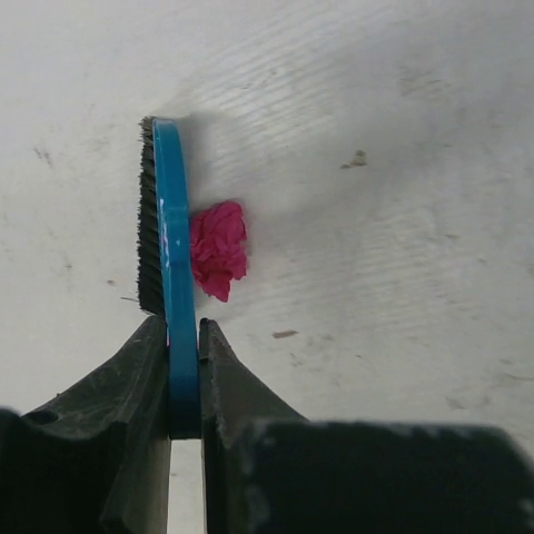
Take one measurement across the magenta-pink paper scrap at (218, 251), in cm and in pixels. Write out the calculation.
Actual size ≈ 4.8 cm
Endpoints: (217, 204), (220, 301)
Apparent size = √((220 − 217)² + (301 − 204)²) = 97 px
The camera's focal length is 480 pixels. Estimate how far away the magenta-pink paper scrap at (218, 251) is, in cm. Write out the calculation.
Depth = focal length × actual size / apparent size = 480 × 4.8 / 97 = 23.8 cm
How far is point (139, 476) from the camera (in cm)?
7.0
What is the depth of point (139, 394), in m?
0.085
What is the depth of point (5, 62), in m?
0.240
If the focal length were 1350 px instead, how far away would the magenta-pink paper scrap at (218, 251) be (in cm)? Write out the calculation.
Depth = focal length × actual size / apparent size = 1350 × 4.8 / 97 = 66.8 cm
